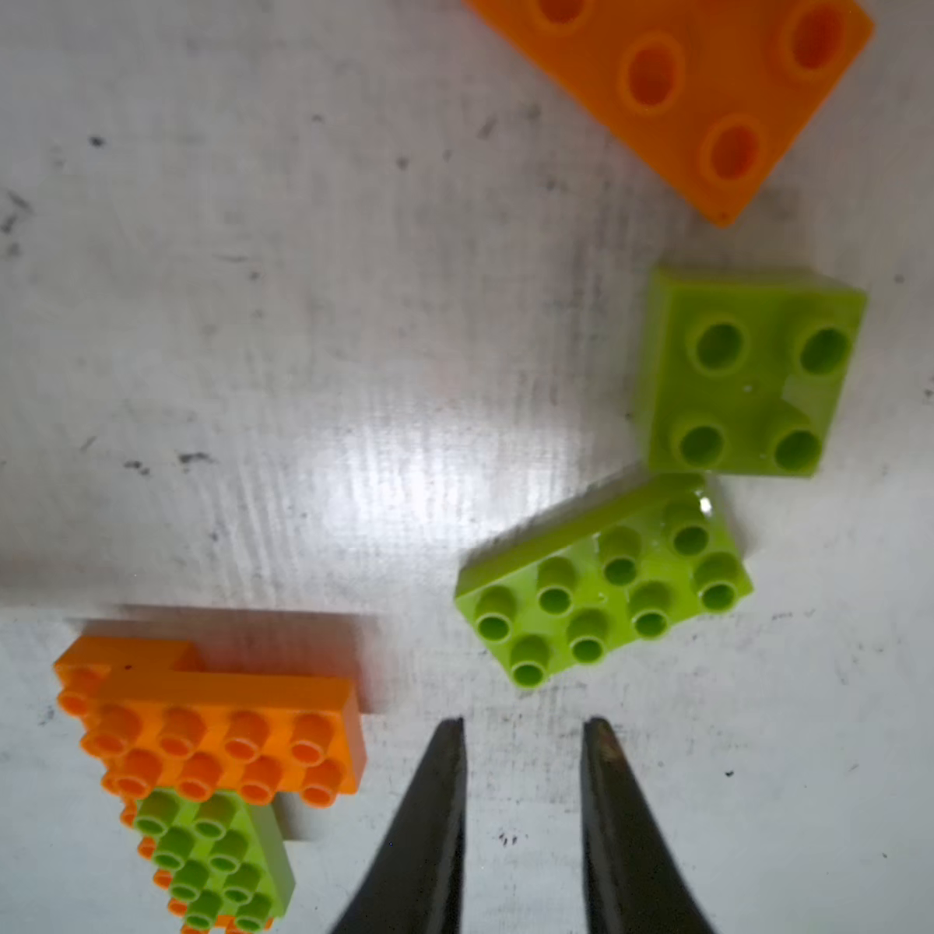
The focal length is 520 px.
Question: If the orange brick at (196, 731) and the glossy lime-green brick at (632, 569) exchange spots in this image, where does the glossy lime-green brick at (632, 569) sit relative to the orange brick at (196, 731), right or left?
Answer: Left.

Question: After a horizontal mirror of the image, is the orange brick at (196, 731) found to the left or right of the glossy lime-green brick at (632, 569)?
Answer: Right.

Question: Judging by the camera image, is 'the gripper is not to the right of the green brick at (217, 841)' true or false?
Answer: False.

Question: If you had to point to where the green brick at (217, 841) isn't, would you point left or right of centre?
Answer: Right.

